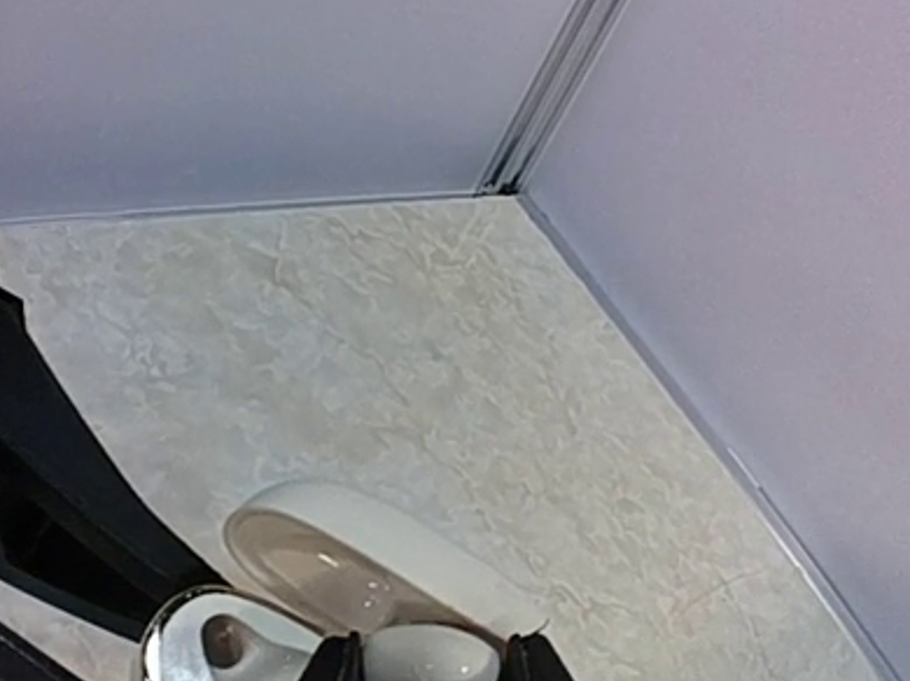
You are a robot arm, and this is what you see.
In the frame, are the jaws right or left of the white charging case at column 344, row 565? Return JSON. -> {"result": "right"}
For the gripper to back away from the white charging case at column 344, row 565, is the correct image-space direction up or down? Return JSON. -> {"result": "down"}
Imagine sliding the white charging case at column 344, row 565 to where the white earbud at column 428, row 672 is: how far left/right, up/down and forward/back does it go, by the camera's axes? [centimeters] Positive means right and down and forward. Return JSON. -> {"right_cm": 1.1, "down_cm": 0.8, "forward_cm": -1.5}
